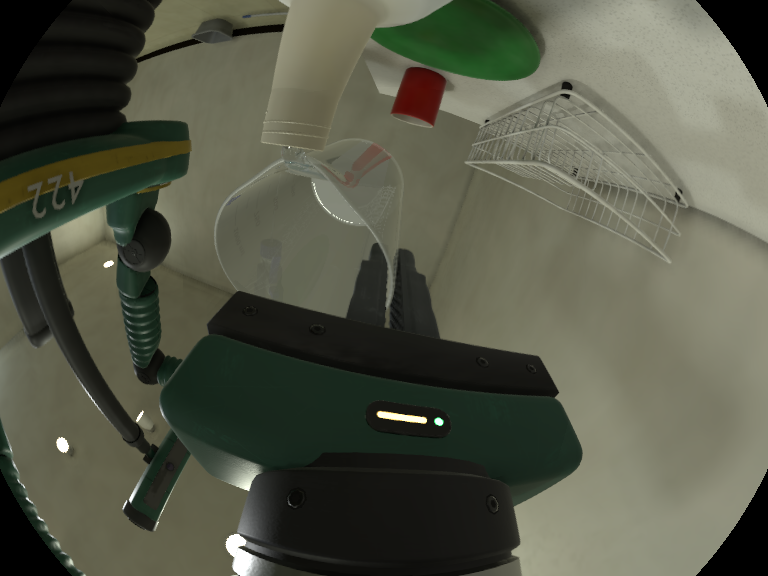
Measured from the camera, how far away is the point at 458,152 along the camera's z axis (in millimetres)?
1686

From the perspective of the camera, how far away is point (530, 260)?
30.54 inches

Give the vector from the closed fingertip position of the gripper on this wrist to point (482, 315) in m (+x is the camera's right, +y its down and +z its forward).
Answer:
(0.423, 0.139, 0.864)

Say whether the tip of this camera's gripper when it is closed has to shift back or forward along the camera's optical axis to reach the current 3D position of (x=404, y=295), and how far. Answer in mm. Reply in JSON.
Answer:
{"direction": "back", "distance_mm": 64}

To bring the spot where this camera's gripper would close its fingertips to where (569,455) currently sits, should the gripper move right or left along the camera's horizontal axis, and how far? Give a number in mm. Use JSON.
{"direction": "right", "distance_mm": 45}

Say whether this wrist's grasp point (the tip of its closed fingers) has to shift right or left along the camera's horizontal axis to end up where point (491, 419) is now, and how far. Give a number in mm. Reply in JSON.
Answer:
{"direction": "right", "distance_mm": 22}

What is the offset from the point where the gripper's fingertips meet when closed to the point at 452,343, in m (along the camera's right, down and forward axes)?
(0.018, 0.037, -0.106)

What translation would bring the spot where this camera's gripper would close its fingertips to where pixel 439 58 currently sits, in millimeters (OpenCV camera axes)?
(70, -288, 55)

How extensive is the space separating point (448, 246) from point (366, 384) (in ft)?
6.66

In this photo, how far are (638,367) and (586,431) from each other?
168 mm

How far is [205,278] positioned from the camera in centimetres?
243.5

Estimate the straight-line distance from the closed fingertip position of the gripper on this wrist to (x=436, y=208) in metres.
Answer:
1.87

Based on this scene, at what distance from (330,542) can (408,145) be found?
79.44 inches

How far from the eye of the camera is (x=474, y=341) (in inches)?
41.28

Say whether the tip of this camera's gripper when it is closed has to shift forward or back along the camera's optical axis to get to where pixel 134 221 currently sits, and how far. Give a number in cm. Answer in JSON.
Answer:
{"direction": "forward", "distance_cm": 5.5}

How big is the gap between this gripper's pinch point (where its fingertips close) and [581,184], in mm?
230

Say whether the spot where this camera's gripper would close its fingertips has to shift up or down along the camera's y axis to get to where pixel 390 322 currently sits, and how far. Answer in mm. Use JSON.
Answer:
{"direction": "down", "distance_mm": 37}

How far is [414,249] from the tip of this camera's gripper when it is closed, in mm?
1938

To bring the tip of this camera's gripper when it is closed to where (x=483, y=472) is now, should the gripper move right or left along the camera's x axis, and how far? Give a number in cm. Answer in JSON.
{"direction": "right", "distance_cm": 1.6}

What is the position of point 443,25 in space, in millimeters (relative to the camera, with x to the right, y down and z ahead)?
(62, -273, 160)
